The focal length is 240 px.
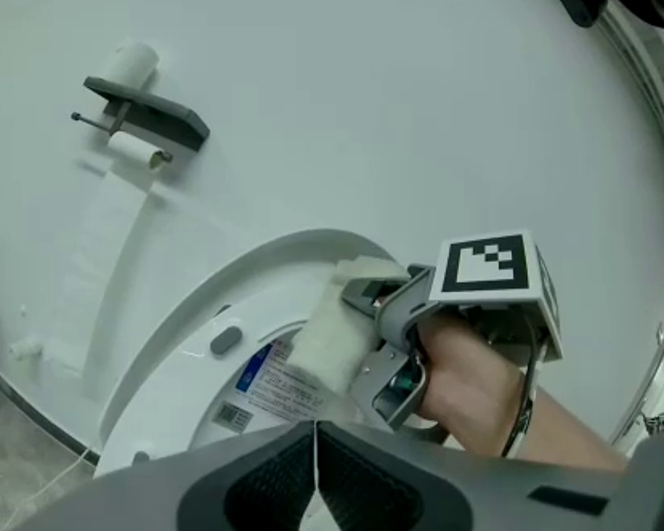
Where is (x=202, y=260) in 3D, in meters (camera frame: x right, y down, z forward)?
(-0.250, -0.015, 0.436)

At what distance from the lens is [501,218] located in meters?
0.52

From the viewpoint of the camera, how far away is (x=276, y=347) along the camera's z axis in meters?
0.31

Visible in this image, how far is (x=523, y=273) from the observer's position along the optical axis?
0.12m

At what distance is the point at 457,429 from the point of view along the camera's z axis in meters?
0.13

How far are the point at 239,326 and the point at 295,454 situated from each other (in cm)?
19.0

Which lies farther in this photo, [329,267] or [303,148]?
[303,148]

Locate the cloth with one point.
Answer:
(329,336)

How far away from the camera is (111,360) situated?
416 millimetres

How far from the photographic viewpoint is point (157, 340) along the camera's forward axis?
21.1 centimetres

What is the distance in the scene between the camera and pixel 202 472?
5.0 centimetres

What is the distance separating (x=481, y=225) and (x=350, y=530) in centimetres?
58.8

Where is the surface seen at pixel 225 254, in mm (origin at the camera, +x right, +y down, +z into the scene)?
(-204, -26, 442)

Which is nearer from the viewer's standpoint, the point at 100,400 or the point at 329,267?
the point at 329,267

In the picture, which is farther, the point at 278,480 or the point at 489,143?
the point at 489,143

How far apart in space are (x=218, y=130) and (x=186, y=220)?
7.33 inches

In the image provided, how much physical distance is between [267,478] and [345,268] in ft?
0.76

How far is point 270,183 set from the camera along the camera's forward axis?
0.44m
